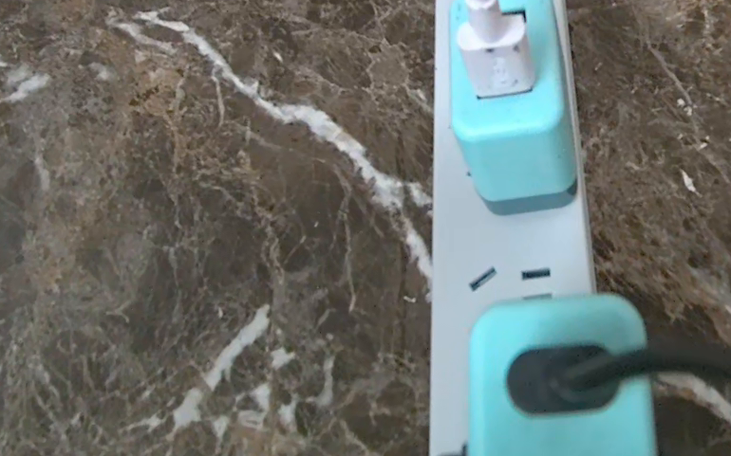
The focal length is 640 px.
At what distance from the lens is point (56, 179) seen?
280 millimetres

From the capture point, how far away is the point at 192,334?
23.6 centimetres

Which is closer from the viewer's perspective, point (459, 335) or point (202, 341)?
point (459, 335)

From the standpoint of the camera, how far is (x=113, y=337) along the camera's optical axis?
24.6 centimetres

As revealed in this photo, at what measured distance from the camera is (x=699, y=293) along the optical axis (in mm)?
177

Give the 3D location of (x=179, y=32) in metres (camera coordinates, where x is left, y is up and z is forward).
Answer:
(0.071, 0.076, 0.288)

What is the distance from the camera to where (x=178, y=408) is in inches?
8.99

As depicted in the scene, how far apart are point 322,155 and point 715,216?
0.14m

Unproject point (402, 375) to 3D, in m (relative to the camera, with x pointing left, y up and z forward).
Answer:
(-0.013, -0.040, 0.204)

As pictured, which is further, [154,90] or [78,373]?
[154,90]

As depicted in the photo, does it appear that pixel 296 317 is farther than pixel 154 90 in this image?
No

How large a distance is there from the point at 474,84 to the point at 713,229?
100 millimetres

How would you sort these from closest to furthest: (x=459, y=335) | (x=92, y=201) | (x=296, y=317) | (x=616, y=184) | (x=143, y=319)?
(x=459, y=335) → (x=616, y=184) → (x=296, y=317) → (x=143, y=319) → (x=92, y=201)

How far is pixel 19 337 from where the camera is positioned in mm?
259

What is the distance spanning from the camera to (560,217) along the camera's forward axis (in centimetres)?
16.9

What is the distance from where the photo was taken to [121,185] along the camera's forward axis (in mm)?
268

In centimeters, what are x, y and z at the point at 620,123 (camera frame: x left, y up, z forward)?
(-8.6, 3.2, 20.4)

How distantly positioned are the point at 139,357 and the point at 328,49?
4.54 inches

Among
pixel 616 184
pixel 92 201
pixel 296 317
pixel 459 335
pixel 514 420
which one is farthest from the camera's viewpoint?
pixel 92 201

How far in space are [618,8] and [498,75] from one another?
119 millimetres

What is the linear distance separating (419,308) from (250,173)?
0.266 ft

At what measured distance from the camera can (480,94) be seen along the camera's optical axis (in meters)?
0.14
